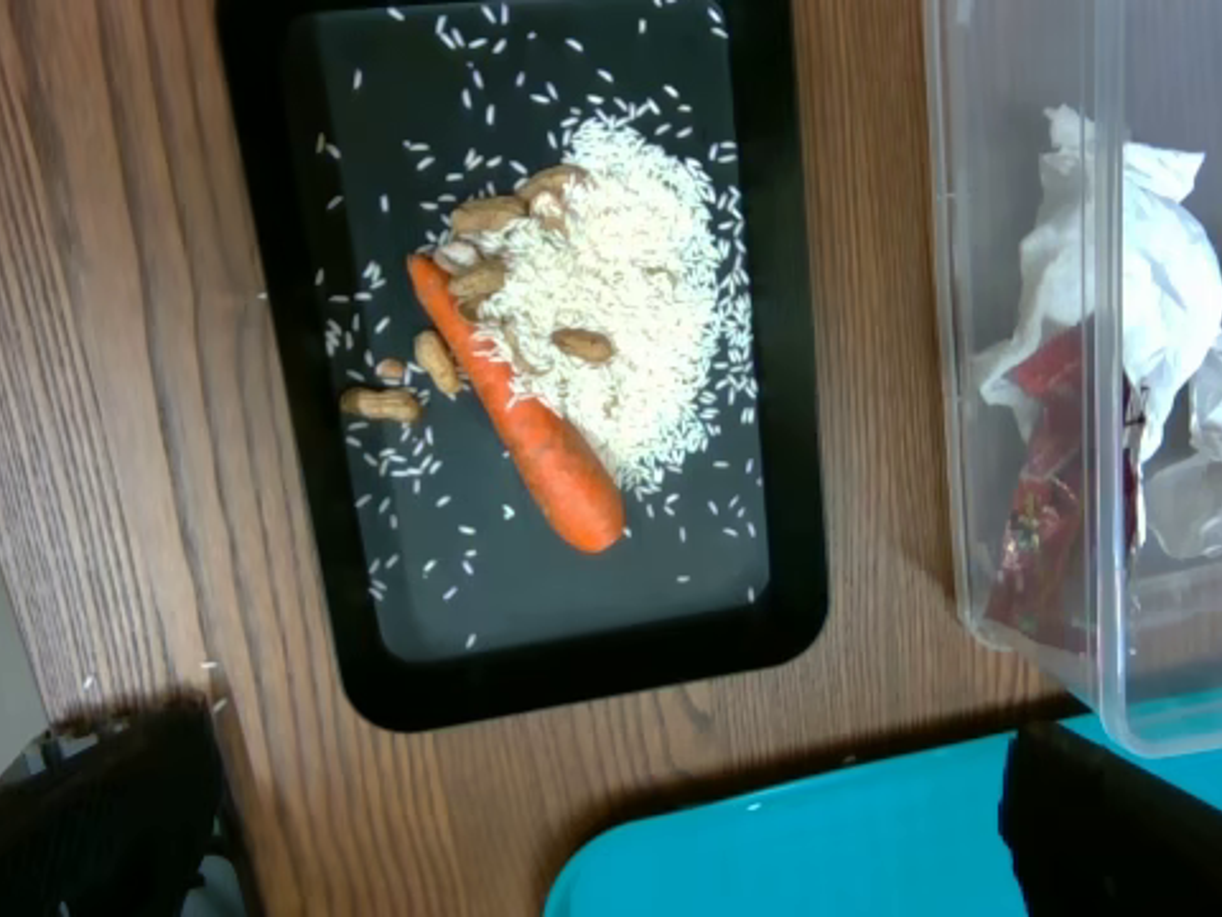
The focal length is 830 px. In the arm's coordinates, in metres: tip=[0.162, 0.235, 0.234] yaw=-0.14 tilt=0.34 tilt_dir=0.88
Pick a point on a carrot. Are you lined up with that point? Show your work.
Carrot: at (574, 492)
Spot straight below the gripper: (499, 448)
Offset right in the image ~ 0.026 m
Offset up in the image ~ -0.014 m
Image right, in the arm's axes = (cos(yaw), sin(yaw)) = (cos(-0.14), sin(-0.14)) = (0.990, -0.140)
Image up, in the arm's axes = (-sin(yaw), cos(yaw)) = (0.140, 0.990)
Move = offset right * image right + offset up * image up = 0.026 * (0.990, -0.140) + (-0.014) * (0.140, 0.990) = (0.024, -0.018) m
Goal = tip + move = (0.162, 0.235) + (0.024, -0.018) = (0.186, 0.217) m
Length of the move = sqrt(0.024**2 + (-0.018)**2) = 0.030 m
Lined up (within 0.02 m)? 0.030 >= 0.02, so no
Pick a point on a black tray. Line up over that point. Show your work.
Black tray: at (591, 625)
Spot straight below the gripper: (499, 448)
Offset right in the image ~ 0.038 m
Offset up in the image ~ -0.076 m
Image right, in the arm's axes = (cos(yaw), sin(yaw)) = (cos(-0.14), sin(-0.14)) = (0.990, -0.140)
Image up, in the arm's axes = (-sin(yaw), cos(yaw)) = (0.140, 0.990)
Move = offset right * image right + offset up * image up = 0.038 * (0.990, -0.140) + (-0.076) * (0.140, 0.990) = (0.027, -0.081) m
Goal = tip + move = (0.162, 0.235) + (0.027, -0.081) = (0.189, 0.154) m
Length of the move = sqrt(0.027**2 + (-0.081)**2) = 0.085 m
Lined up to begin with (within 0.02 m)? 0.085 >= 0.02, so no
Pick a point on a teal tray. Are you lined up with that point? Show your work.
Teal tray: at (869, 839)
Spot straight below the gripper: (499, 448)
Offset right in the image ~ 0.174 m
Offset up in the image ~ -0.193 m
Image right, in the arm's axes = (cos(yaw), sin(yaw)) = (cos(-0.14), sin(-0.14)) = (0.990, -0.140)
Image up, in the arm's axes = (-sin(yaw), cos(yaw)) = (0.140, 0.990)
Move = offset right * image right + offset up * image up = 0.174 * (0.990, -0.140) + (-0.193) * (0.140, 0.990) = (0.145, -0.215) m
Goal = tip + move = (0.162, 0.235) + (0.145, -0.215) = (0.307, 0.020) m
Length of the move = sqrt(0.145**2 + (-0.215)**2) = 0.259 m
Lined up (within 0.02 m)? 0.259 >= 0.02, so no
